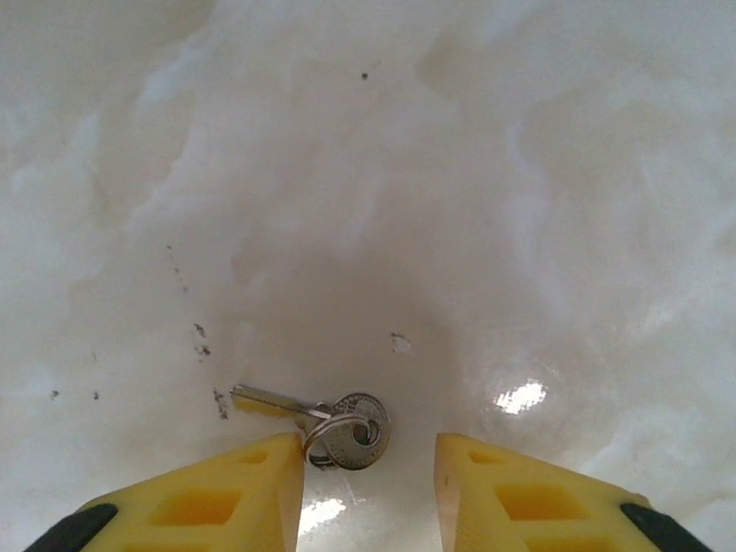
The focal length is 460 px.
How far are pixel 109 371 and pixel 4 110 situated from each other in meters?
0.054

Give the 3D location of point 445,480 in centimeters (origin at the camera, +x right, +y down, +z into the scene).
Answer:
(1.4, 3.8, 8.5)

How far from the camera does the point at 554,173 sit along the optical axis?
9.8cm

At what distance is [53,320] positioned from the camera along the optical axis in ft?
0.301

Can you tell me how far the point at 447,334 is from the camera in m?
0.099

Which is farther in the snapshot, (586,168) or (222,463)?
(586,168)

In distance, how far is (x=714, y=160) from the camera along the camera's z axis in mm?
100

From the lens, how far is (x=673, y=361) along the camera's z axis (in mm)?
104

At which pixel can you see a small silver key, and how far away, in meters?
[331, 421], 0.098 meters

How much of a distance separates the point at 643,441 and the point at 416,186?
0.079m

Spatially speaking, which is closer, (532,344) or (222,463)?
(222,463)

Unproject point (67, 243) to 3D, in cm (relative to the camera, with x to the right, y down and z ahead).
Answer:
(-5.9, -0.6, 9.1)

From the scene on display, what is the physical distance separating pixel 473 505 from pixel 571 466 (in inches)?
2.06

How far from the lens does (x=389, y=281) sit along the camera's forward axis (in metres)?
0.097

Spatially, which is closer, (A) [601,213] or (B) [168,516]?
(B) [168,516]

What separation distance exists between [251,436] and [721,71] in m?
0.127

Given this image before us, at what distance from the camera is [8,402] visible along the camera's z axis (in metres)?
0.093

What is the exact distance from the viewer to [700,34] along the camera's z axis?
0.097 metres
